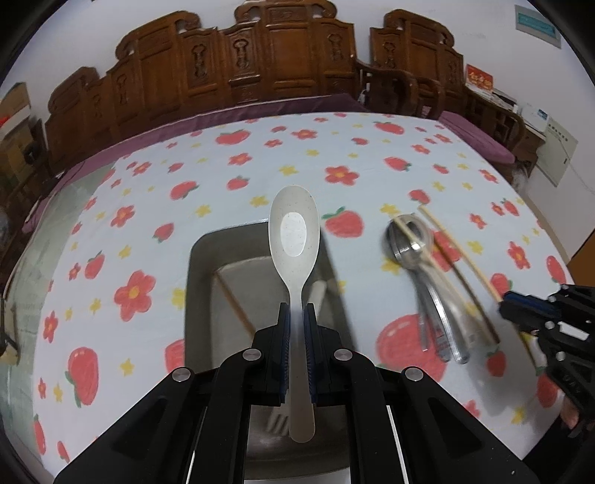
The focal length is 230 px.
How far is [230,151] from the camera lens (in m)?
0.412

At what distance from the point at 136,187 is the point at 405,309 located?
19.80 inches

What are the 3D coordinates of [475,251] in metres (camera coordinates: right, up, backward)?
(0.249, 0.003, -0.249)

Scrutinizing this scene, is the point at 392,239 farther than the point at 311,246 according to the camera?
Yes

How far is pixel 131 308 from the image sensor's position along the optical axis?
21.6 centimetres

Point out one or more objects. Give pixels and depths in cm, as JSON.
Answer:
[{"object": "white spoon", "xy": [294, 238], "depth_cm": 14.4}, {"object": "tin", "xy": [196, 260], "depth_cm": 19.8}]

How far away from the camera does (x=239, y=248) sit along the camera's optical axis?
23.0 cm

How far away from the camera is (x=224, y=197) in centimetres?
32.3

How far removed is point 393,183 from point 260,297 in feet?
0.891

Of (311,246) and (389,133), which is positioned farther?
(389,133)

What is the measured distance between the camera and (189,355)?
0.143 m

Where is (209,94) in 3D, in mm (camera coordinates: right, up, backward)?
(-452, 815, -906)

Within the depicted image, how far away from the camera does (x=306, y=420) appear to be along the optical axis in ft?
0.339

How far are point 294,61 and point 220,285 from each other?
1.191 meters

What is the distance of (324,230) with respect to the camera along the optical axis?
0.906 feet

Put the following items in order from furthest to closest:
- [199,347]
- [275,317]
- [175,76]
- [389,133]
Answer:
[175,76]
[389,133]
[275,317]
[199,347]

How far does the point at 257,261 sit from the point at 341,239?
10.2cm

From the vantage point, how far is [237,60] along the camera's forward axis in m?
0.818
